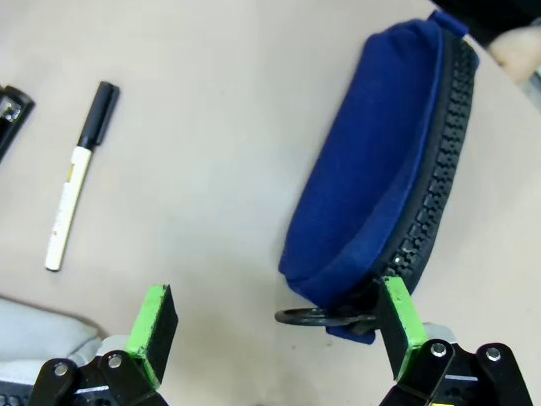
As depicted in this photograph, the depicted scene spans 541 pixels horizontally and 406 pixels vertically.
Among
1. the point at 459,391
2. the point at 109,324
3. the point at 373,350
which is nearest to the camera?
the point at 459,391

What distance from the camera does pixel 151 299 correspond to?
0.124 meters

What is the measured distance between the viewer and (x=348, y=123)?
0.240 metres

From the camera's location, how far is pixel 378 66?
0.235 meters

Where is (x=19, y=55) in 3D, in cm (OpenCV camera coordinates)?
(-20.1, -11.9, 22.7)

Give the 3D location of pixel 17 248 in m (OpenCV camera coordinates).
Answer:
(-0.182, 0.034, 0.217)

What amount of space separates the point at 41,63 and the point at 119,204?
13.3 cm

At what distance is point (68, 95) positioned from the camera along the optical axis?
232mm

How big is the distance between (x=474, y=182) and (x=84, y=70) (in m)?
0.327

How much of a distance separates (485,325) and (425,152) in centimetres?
20.5

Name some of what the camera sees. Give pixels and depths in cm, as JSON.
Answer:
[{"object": "navy pouch", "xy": [374, 171], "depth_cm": 20.7}]

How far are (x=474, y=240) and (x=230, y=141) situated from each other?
21.5 centimetres

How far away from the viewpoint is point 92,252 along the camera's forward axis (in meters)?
0.227

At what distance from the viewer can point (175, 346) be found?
23.1cm

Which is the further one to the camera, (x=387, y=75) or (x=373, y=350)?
(x=373, y=350)

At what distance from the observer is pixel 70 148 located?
0.754 ft

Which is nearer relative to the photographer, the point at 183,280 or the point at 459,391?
the point at 459,391

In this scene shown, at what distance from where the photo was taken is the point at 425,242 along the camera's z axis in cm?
16.0
